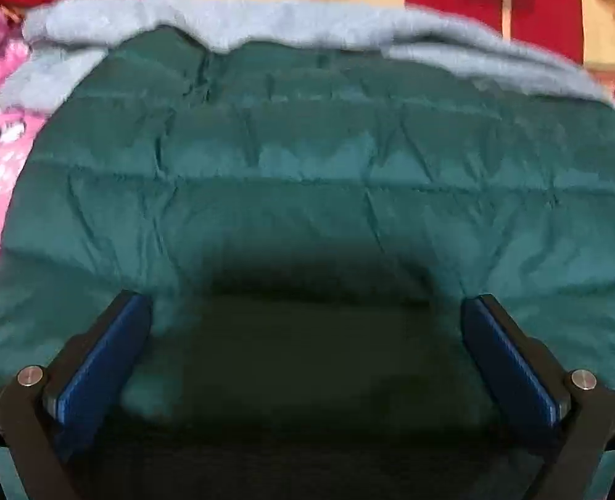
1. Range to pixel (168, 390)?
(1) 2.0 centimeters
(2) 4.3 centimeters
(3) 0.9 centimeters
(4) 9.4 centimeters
(4)
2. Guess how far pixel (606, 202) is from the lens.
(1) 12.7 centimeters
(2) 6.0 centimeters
(1)
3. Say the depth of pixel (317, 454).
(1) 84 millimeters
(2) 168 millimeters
(1)
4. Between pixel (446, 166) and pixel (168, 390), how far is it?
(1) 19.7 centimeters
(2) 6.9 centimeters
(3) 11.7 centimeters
(3)
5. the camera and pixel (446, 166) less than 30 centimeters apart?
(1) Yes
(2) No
(1)
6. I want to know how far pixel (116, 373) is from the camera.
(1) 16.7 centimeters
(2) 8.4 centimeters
(2)
